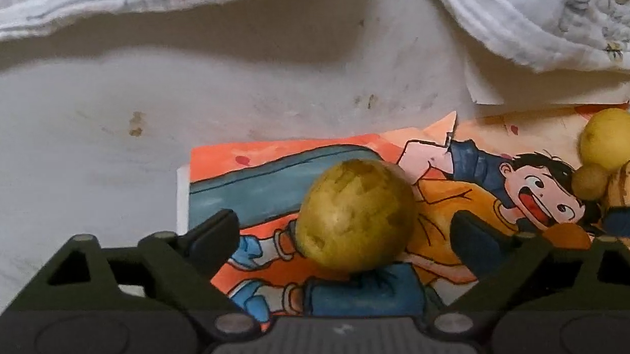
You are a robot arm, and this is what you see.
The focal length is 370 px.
> closest to cam between the cartoon poster and the mottled green-brown fruit at <355, 223>?
I'd say the mottled green-brown fruit.
> Give me the width of the mottled green-brown fruit at <355, 223>, please.
49mm wide.
